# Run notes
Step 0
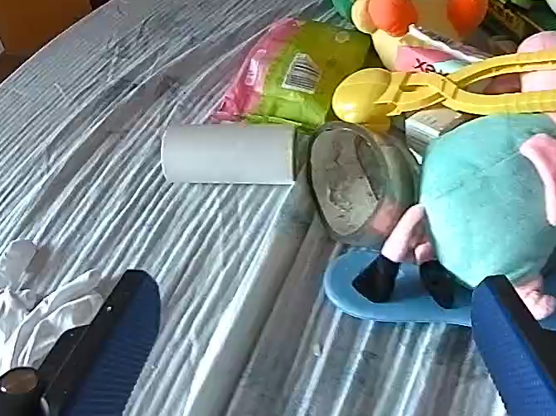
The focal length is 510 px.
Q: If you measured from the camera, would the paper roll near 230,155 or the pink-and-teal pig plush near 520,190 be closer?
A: the pink-and-teal pig plush
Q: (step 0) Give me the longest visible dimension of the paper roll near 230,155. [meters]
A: approximately 0.099 m
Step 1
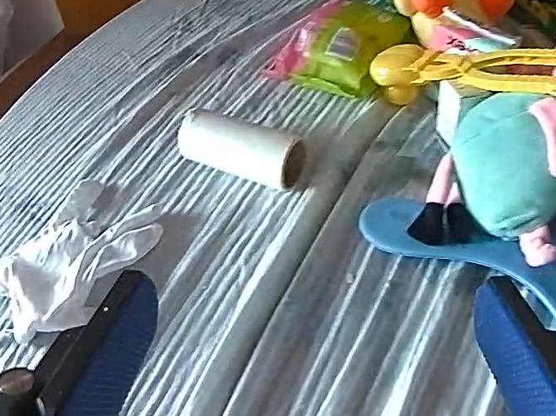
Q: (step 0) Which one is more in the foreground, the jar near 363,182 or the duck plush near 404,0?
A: the jar
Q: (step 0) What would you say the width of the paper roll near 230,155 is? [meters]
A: approximately 0.046 m
